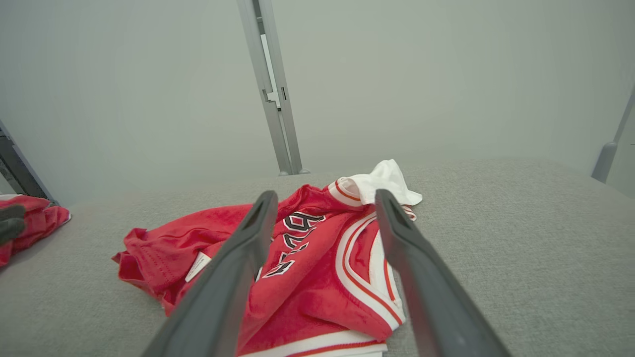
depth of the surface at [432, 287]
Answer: About 2.6 inches from the camera.
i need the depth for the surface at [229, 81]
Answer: Its depth is about 27.2 inches.
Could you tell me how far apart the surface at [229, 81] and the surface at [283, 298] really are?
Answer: Approximately 26.0 inches.
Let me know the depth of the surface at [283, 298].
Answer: The camera is 7.4 inches from the surface at [283, 298].
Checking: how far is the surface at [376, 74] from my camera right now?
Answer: It's roughly 25.6 inches from the lens.
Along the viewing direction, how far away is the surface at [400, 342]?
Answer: 7.5 inches from the camera.
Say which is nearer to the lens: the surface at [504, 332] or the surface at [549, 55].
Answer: Closer: the surface at [504, 332]
